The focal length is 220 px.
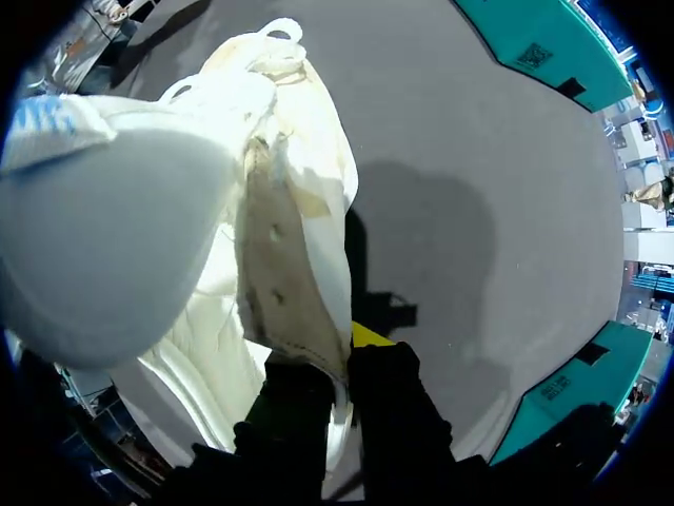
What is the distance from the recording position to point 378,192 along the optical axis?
0.150 m

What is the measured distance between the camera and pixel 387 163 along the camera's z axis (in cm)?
15.0

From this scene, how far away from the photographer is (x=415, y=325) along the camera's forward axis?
153 mm

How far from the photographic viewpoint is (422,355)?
0.502 feet

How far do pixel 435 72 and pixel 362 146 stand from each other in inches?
4.43

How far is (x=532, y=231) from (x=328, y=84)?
8.71 inches

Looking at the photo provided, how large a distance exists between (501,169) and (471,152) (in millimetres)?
35

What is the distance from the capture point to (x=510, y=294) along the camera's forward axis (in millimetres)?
152

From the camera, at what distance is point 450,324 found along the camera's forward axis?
0.152 meters

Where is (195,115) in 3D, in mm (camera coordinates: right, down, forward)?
(-127, -110, 139)

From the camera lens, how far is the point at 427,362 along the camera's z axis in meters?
0.153

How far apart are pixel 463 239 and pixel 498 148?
0.309ft

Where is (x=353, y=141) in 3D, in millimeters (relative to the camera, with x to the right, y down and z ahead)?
(9, -73, 150)

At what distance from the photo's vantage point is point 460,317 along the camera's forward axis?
5.99 inches

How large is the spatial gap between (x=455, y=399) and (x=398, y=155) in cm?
22.4

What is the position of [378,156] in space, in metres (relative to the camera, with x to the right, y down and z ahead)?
(0.026, -0.062, 0.150)

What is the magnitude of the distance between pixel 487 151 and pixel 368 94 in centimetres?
11.0

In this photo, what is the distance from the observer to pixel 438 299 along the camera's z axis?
0.499 ft
